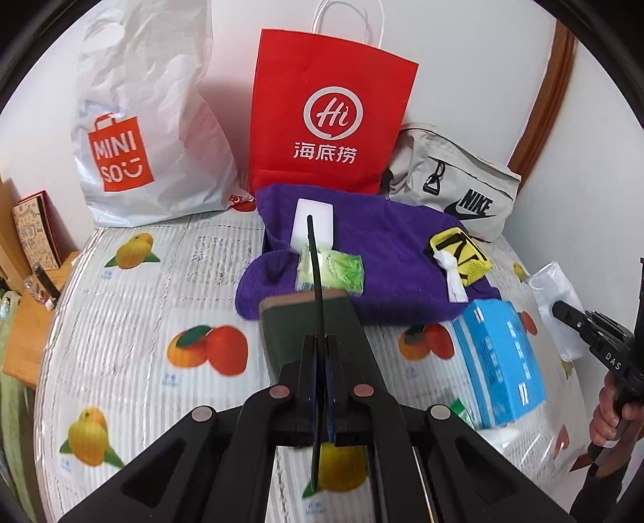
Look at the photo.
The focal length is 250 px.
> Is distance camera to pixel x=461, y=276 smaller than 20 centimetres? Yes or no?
no
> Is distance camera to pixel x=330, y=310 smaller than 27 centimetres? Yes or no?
yes
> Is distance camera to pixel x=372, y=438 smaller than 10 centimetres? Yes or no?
yes
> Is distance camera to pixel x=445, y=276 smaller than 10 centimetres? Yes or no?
no
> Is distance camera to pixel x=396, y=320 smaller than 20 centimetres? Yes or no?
no
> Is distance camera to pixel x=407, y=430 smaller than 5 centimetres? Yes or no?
no
